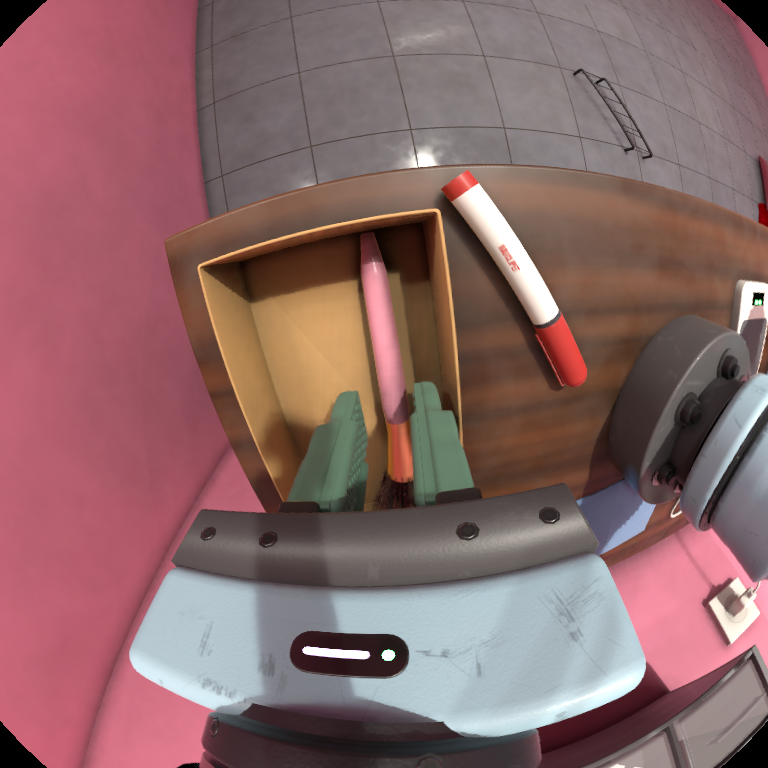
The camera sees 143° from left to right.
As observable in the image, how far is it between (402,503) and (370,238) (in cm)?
14.4

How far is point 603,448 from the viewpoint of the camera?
0.20 meters

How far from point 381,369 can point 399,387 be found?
13 millimetres

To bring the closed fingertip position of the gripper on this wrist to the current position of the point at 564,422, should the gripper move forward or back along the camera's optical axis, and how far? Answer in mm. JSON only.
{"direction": "forward", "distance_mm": 37}

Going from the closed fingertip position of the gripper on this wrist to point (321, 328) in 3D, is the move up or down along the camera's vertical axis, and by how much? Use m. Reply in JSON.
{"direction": "up", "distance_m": 0.043}

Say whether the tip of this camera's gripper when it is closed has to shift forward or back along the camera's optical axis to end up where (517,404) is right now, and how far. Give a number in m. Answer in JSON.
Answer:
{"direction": "forward", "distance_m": 0.030}

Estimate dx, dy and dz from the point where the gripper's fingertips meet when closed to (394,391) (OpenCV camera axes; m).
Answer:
(0.002, -0.010, 0.001)

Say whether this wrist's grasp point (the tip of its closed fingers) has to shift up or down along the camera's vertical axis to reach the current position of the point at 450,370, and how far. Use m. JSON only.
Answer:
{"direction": "up", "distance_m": 0.020}

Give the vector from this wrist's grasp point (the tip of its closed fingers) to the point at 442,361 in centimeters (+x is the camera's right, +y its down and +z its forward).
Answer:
(2.8, -2.5, 0.7)

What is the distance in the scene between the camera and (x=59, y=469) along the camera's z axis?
0.861 ft

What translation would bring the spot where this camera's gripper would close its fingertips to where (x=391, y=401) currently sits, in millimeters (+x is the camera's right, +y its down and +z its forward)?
(1, -5, 3)

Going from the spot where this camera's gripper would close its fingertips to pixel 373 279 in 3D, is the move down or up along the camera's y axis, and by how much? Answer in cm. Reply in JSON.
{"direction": "up", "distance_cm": 6.2}

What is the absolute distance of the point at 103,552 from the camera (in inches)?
11.79

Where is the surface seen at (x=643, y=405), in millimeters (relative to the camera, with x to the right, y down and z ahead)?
(175, 14, 156)

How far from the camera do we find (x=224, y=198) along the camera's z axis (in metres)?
0.76

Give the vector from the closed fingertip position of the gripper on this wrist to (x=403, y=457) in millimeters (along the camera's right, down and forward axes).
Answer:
(8, 27, 13)

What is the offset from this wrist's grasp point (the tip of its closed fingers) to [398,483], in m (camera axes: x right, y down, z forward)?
(0.006, 0.044, 0.018)

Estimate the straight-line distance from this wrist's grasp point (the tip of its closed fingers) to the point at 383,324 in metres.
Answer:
0.04

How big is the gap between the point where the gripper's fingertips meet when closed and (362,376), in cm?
3.0
